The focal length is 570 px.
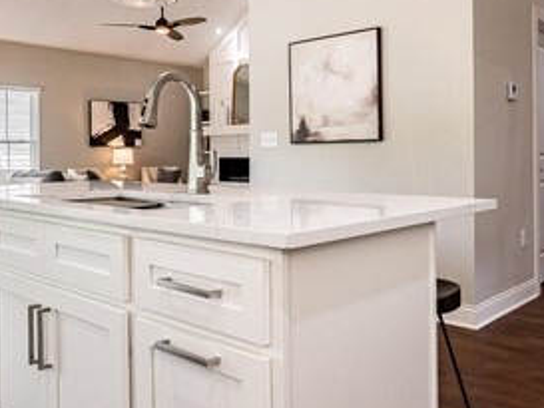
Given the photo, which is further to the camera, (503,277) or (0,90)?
(0,90)

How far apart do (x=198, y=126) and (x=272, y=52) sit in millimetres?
2456

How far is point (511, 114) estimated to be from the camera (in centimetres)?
379

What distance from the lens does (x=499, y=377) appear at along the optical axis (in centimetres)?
276

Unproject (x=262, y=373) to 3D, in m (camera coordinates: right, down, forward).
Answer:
(-0.02, 0.32, 1.13)

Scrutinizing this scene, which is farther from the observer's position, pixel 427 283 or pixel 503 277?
pixel 503 277

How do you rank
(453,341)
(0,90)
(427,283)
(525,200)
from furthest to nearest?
(0,90) → (525,200) → (453,341) → (427,283)

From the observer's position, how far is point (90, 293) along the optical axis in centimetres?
152

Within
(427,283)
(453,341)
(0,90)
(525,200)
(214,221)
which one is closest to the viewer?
(214,221)

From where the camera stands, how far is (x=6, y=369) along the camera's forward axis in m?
1.91

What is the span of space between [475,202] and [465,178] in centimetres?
188

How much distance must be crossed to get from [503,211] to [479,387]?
143 cm

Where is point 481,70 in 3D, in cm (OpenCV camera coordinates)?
(122, -80, 339)

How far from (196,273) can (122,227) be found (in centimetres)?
29

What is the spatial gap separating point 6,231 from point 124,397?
752mm

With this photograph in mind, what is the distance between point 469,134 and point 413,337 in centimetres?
215

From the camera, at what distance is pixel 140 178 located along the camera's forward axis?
9.70 metres

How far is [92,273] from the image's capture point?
151cm

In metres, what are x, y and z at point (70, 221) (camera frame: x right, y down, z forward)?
(-0.57, 0.05, 1.57)

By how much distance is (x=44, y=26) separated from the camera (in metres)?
7.69

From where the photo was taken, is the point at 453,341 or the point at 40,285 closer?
the point at 40,285

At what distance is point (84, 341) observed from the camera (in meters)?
1.56

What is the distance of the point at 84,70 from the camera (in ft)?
28.9
